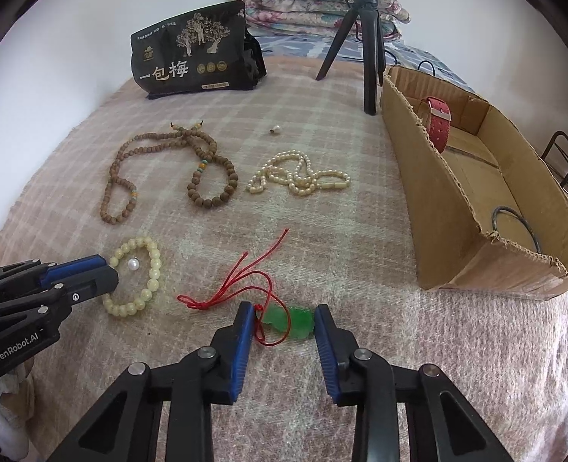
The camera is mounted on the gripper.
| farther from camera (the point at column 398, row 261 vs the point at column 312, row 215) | point at column 312, row 215 |
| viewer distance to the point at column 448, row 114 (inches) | 5.6 |
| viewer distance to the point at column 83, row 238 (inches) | 6.1 |
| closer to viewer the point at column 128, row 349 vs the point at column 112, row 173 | point at column 128, row 349 |
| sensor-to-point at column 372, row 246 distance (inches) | 5.5 |
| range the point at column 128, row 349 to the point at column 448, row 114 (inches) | 11.4 |
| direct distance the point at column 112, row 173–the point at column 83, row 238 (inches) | 3.1 |
